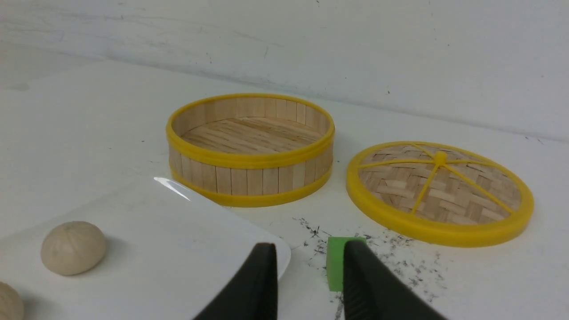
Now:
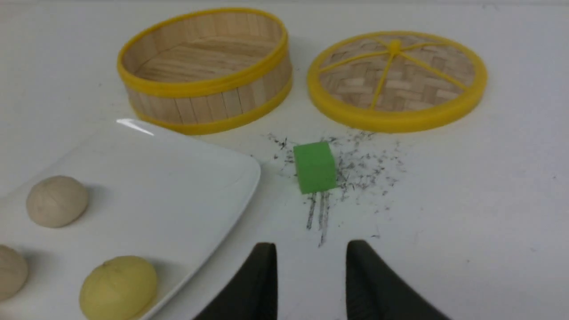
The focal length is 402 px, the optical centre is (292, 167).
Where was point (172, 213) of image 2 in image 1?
[188, 284]
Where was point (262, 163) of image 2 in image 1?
[292, 248]
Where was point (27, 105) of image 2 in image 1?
[69, 147]
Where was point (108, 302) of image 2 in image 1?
out of view
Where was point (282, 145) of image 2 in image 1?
[314, 233]
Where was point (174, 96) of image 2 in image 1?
[216, 165]
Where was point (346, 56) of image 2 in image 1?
[389, 158]
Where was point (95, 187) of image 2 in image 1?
[115, 241]
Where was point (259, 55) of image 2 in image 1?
[303, 142]
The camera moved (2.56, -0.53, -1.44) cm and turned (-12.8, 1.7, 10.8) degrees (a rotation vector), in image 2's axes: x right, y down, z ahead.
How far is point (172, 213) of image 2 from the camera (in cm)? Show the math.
Match in image 1: (188, 284)
Lens distortion: small
With the camera's turn undone = (188, 284) rotated by (12.8, -1.7, -10.8) degrees = (195, 210)
Parallax in x = 195 - 172 = 23 px
Pixels from centre = 195 - 292 = -97 px
Depth = (focal length * move right - pixels from centre * move ahead) / parallax = (402 * 2.56 - (-97) * (-1.44)) / 23 = (1029.12 - 139.68) / 23 = 889.44 / 23 = 38.7 cm
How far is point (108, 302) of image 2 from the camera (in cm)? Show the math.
Match in image 1: out of view, so can't triangulate
Depth ≈ 28.5 cm
